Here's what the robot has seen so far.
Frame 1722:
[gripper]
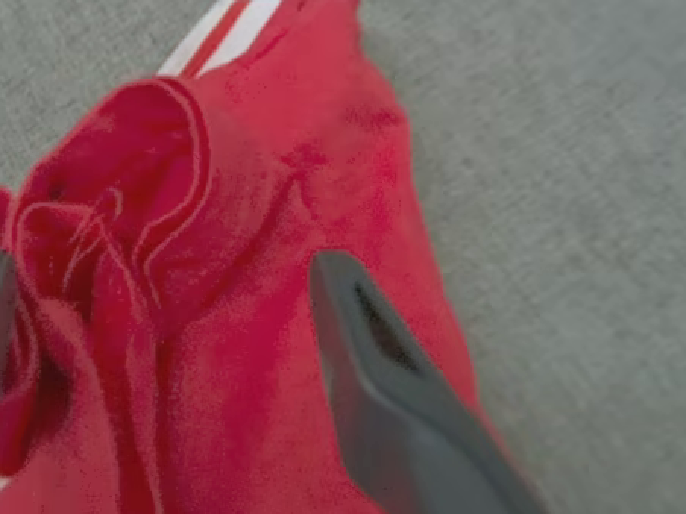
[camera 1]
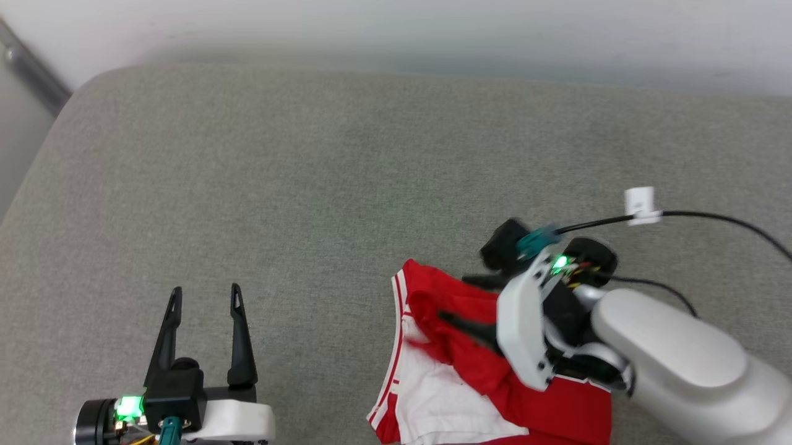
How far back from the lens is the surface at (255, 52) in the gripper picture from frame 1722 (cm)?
16.5 cm
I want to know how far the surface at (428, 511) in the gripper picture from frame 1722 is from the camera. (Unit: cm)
7.8 cm
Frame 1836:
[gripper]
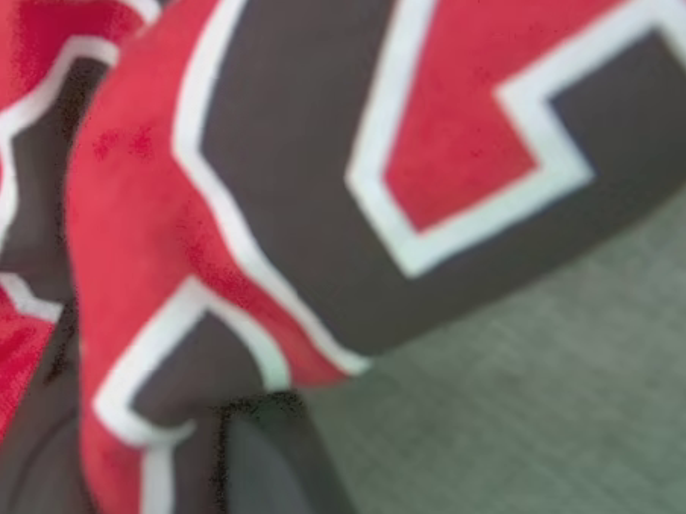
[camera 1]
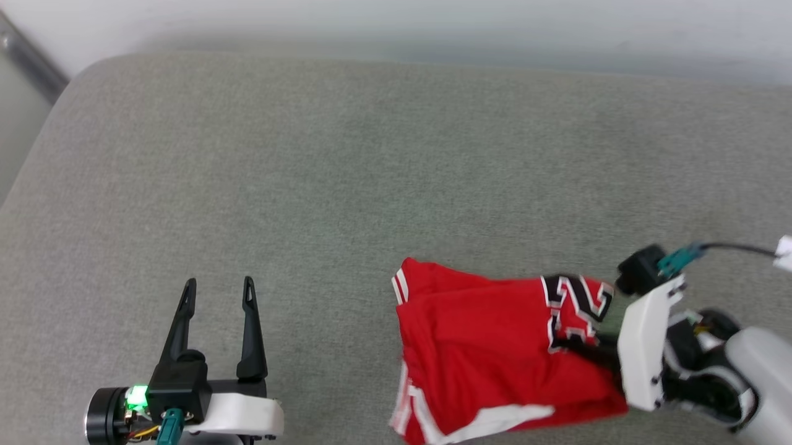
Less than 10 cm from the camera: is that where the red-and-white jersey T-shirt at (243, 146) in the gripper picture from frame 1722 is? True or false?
false
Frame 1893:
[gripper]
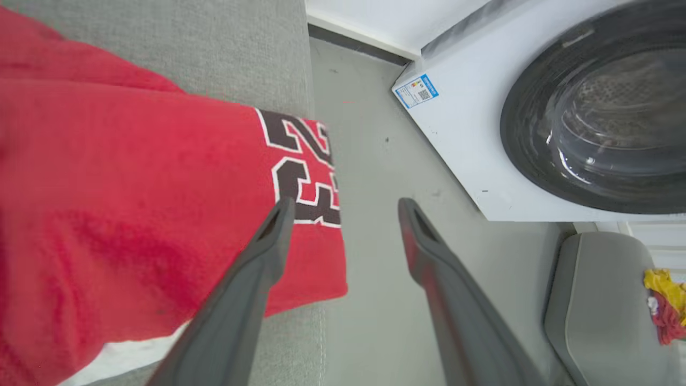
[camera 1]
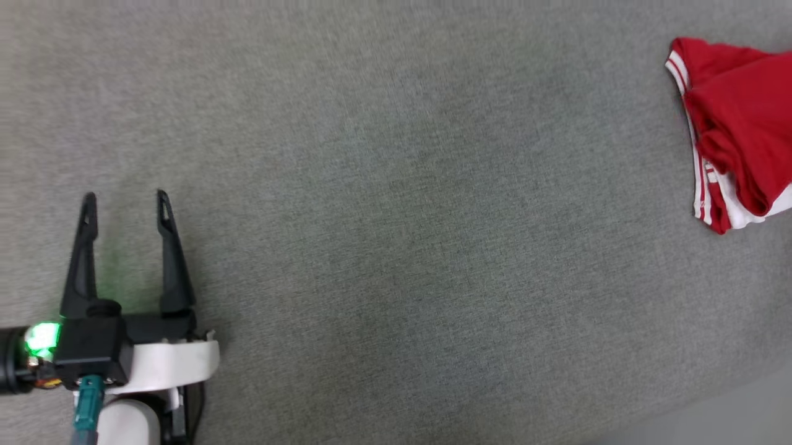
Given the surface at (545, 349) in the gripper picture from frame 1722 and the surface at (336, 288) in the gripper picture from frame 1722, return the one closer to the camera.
the surface at (336, 288) in the gripper picture from frame 1722
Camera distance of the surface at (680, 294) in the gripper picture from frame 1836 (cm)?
10.5 cm
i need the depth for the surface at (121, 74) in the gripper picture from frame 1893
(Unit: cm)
12.4 cm
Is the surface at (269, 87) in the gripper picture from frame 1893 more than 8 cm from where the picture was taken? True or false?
true
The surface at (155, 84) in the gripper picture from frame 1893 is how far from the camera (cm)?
13.0 cm
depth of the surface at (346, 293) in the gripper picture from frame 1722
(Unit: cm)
10.1 cm
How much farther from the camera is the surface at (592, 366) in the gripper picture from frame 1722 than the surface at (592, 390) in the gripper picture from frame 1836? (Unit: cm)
5.4 cm
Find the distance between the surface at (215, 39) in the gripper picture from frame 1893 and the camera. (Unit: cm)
16.1 cm
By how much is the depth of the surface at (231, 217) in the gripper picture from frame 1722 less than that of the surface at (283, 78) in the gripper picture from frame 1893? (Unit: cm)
3.7 cm
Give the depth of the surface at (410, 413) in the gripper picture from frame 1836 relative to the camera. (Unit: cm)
11.3 cm
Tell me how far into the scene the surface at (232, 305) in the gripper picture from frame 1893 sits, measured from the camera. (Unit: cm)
6.4 cm
